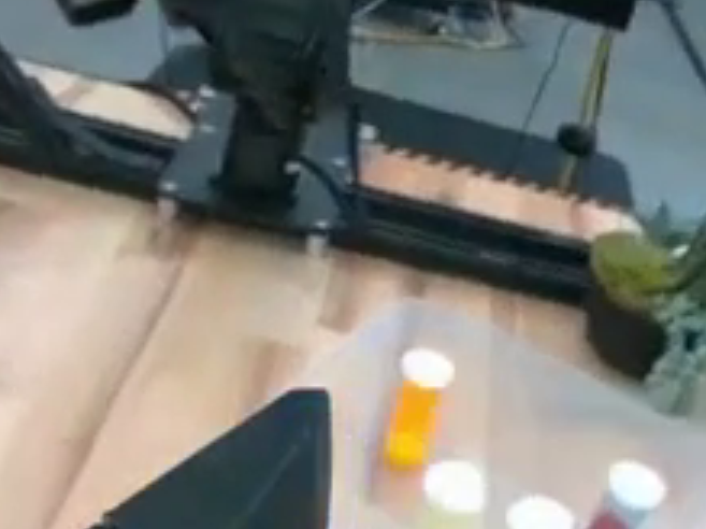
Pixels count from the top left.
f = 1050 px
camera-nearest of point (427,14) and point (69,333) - Point (69,333).
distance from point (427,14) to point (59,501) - 369.8 centimeters.
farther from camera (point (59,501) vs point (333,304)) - Point (333,304).
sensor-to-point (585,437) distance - 55.5 centimeters.
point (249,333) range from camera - 65.5 centimeters.
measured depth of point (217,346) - 63.8 centimeters.
